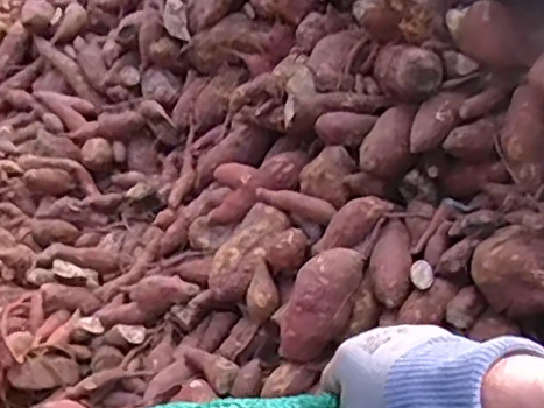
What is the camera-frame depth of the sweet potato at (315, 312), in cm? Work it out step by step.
Edge pixels: (345, 248), (293, 362)
Actual size across the view ~ 13.9 cm
Size in the image = sqrt((345 - 293)**2 + (362 - 248)**2) = 125 px
Focal length ~ 710 px
Distance from the camera = focal length * actual size / size in the image = 710 * 13.9 / 125 = 79.0 cm
